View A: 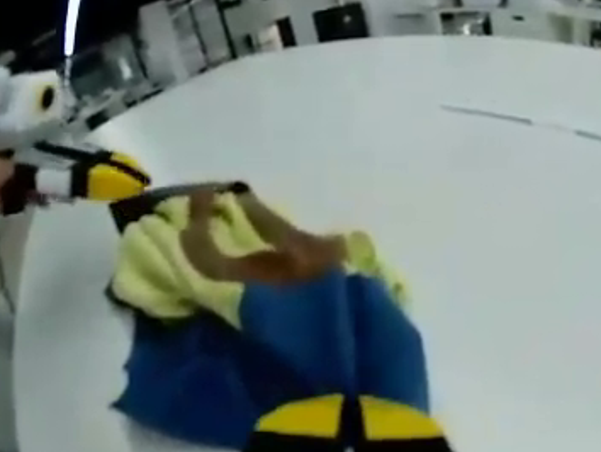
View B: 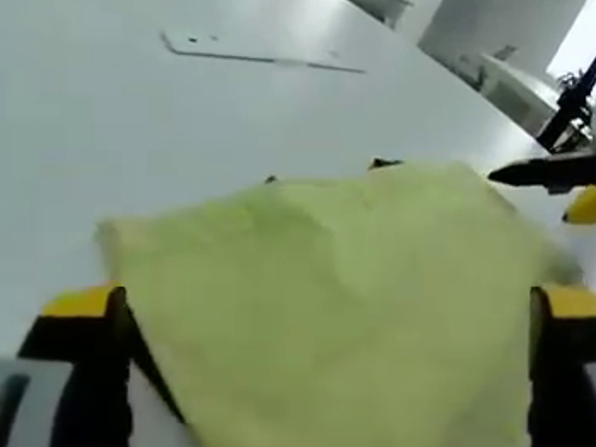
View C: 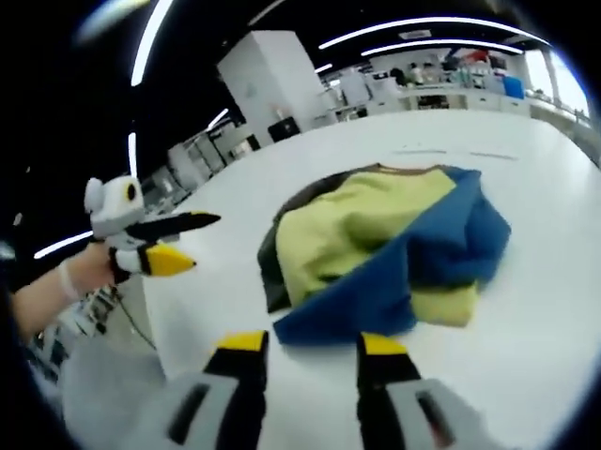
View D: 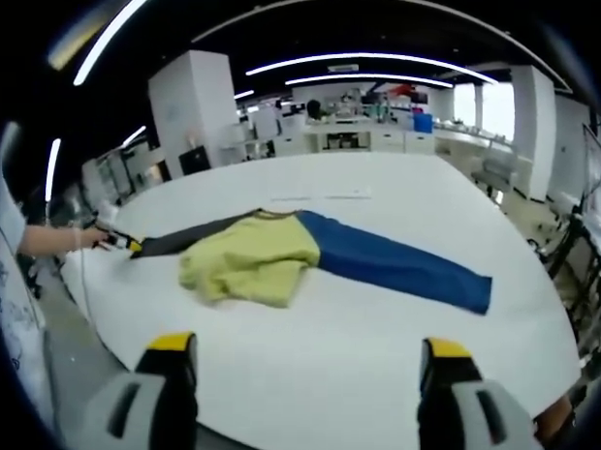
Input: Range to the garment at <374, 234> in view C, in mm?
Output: approximately 161 millimeters
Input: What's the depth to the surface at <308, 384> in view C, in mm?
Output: approximately 128 millimeters
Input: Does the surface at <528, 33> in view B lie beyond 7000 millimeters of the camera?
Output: nope
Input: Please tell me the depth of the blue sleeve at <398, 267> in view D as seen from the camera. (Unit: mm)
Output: approximately 303 millimeters
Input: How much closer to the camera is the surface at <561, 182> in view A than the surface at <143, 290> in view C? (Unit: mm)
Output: 210 millimeters
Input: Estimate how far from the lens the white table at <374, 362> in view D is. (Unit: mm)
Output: approximately 189 millimeters
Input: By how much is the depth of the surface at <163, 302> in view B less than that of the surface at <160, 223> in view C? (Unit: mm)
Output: 81 millimeters
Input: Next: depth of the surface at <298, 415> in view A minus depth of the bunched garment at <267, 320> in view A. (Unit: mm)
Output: approximately -49 millimeters
